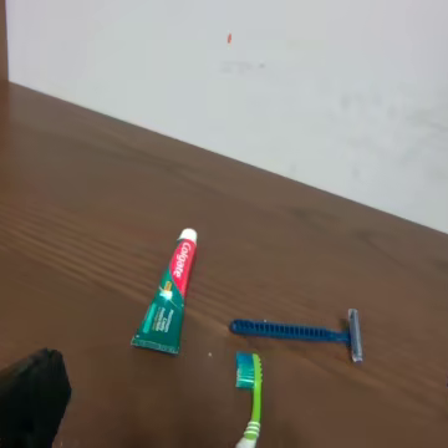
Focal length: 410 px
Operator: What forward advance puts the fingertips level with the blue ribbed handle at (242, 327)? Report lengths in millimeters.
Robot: 189 millimeters
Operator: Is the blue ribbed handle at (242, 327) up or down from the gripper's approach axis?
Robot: Down
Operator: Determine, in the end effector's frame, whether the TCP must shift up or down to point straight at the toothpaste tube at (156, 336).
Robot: Down
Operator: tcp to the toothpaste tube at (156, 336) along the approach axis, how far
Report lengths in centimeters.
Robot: 15.9 centimeters
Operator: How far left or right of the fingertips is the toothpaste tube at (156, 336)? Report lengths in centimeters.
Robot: Left: 6.8 centimeters
